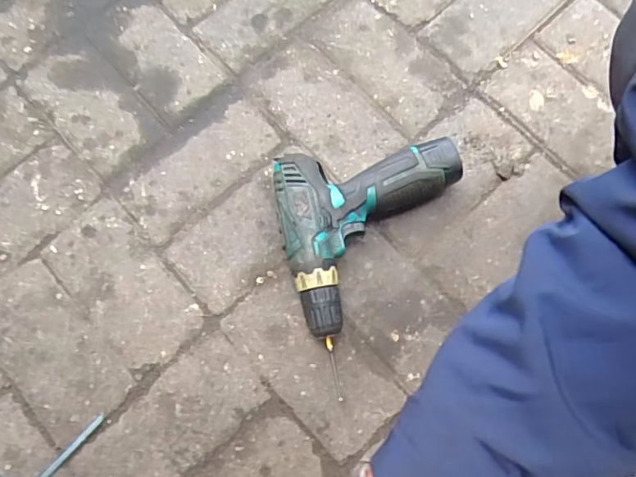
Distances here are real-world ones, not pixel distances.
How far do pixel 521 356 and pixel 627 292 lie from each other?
0.192ft

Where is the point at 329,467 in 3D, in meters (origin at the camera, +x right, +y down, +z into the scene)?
(0.012, 0.227, 0.481)

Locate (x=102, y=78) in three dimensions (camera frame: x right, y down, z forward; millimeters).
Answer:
(-266, -197, 596)

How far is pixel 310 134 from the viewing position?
56.8 centimetres

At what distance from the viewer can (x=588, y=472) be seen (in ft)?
0.747

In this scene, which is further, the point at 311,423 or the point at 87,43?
the point at 87,43

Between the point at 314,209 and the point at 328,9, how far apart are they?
0.287m

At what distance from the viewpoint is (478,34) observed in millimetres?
593

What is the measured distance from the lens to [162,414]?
19.58 inches

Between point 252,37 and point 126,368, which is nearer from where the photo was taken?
point 126,368

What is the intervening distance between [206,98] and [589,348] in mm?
496

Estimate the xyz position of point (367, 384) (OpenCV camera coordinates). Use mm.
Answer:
(51, 150, 498)

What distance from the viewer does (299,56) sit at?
59.7 cm

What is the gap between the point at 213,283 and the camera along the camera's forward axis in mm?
529

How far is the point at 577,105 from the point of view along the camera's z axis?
56.9 centimetres

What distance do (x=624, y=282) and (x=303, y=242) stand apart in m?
0.298

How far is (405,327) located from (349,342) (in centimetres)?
6.1

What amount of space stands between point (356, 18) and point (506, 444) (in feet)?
1.744

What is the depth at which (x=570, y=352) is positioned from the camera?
0.236m

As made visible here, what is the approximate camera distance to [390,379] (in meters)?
0.499
